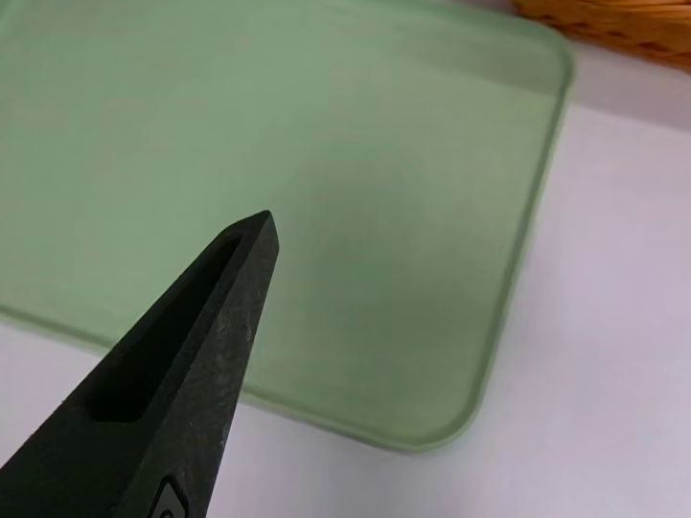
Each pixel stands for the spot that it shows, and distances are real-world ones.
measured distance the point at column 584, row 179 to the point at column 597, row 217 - 2.5 cm
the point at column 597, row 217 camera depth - 34.0 cm
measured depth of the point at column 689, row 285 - 31.7 cm
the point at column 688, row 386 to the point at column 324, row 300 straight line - 20.3 cm
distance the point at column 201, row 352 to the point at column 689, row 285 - 31.0 cm
